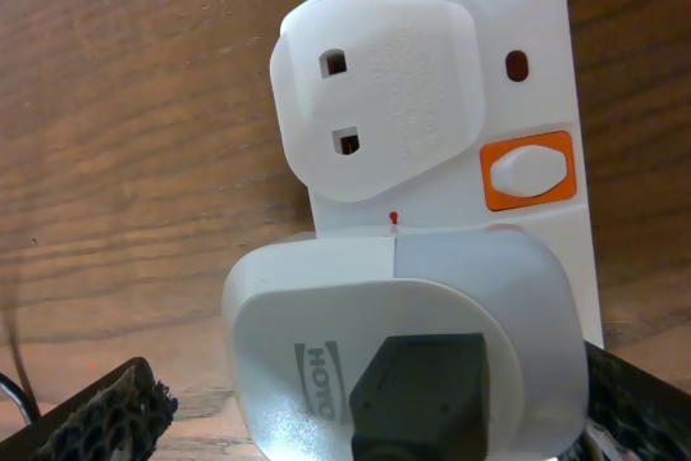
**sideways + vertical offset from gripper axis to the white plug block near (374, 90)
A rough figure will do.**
1 cm right, 6 cm up

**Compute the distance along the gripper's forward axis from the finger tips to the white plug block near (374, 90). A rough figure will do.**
3 cm

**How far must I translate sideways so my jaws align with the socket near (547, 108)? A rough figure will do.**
5 cm right

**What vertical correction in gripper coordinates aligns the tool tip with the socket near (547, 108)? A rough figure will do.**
6 cm up

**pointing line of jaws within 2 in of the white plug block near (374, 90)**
no

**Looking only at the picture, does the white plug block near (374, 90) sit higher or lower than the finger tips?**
higher

